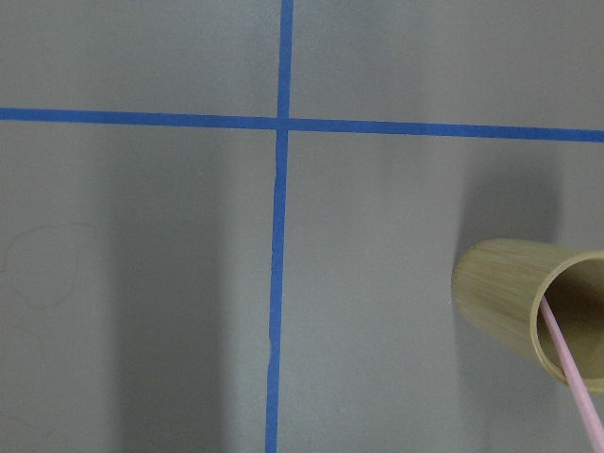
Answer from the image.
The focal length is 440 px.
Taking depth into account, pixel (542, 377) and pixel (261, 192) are 29.0 cm apart.
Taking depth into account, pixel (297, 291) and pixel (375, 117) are 16.0 cm apart.
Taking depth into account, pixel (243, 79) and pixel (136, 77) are 8.8 cm apart.
